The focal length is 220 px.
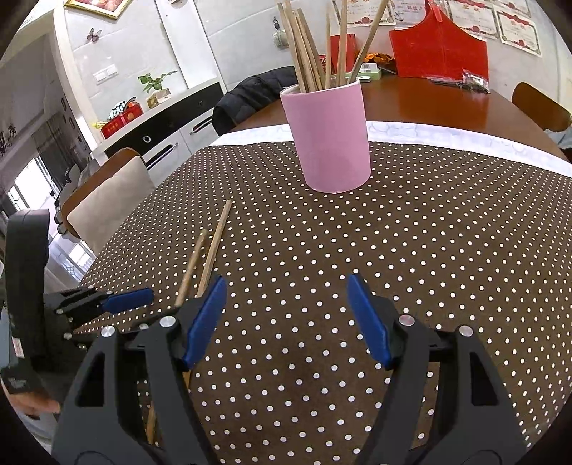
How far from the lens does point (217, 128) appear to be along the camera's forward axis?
2.258 ft

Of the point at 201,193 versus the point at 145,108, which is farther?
the point at 145,108

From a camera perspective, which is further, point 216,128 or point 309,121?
point 216,128

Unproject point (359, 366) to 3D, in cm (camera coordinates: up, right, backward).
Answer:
(-8.8, 4.4, -10.7)

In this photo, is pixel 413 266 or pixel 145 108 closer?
pixel 413 266

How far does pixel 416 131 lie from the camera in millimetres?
284

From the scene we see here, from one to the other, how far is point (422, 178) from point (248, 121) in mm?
468

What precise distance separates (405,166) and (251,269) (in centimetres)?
20.8

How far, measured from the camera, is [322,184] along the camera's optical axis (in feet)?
0.76

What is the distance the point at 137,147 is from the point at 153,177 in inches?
7.35

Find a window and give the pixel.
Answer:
(21, 190)

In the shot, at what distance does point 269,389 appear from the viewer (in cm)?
11.0

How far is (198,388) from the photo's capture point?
0.381ft

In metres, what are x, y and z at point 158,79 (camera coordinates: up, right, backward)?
(0.876, -0.803, -0.994)

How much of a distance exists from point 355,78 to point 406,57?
75.4 cm

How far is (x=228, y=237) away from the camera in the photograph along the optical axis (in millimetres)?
225

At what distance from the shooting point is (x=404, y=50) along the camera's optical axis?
0.57 m

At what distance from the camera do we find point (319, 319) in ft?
0.46
